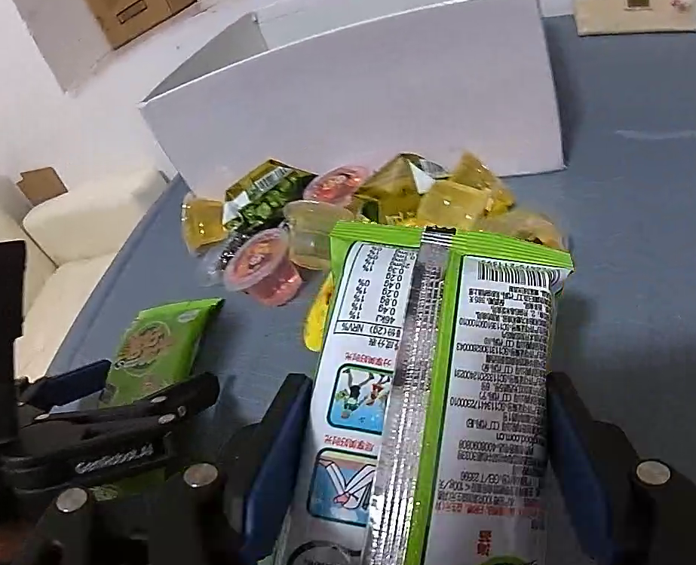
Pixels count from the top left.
camera range to the spot at pixel (337,511): 92 millimetres.
range to the spot at pixel (28,325): 1024 millimetres.
camera proximity the spot at pixel (384,502) vs the spot at pixel (37,161): The spot at pixel (384,502).
